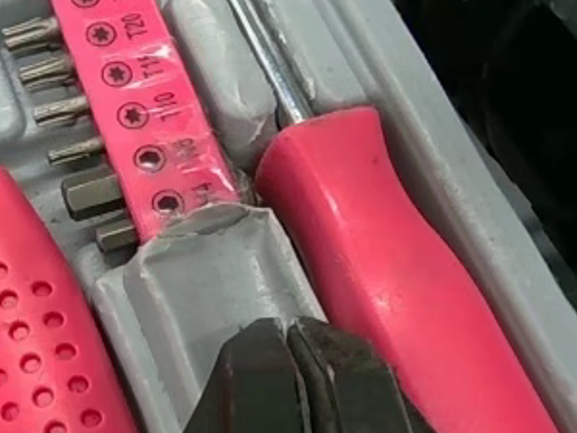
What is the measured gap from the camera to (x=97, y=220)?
115mm

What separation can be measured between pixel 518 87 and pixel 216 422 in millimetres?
173

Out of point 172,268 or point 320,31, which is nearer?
point 172,268

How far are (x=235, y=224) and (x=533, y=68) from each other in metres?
0.14

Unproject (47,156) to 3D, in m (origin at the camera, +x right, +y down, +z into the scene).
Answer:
(-0.037, -0.009, 0.114)

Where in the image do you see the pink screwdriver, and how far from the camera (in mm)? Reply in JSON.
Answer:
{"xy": [451, 380], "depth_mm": 100}

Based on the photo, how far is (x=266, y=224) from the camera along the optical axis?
0.356 feet

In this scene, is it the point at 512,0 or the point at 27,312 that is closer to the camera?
the point at 27,312

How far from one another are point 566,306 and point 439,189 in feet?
0.08

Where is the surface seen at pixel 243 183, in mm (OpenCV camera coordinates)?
(-7, -5, 117)

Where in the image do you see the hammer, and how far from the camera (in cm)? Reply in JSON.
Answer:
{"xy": [16, 420], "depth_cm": 9.3}

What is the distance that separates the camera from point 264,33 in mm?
127

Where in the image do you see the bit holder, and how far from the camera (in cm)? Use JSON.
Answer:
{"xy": [129, 76], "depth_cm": 11.6}

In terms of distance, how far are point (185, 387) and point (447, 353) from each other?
0.04m

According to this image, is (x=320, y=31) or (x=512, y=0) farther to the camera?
(x=512, y=0)

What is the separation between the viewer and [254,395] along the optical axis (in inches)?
2.85

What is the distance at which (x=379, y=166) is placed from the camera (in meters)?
0.11

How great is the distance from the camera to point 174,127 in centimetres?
11.5

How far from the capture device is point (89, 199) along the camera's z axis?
0.11 metres

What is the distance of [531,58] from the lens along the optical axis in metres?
0.21
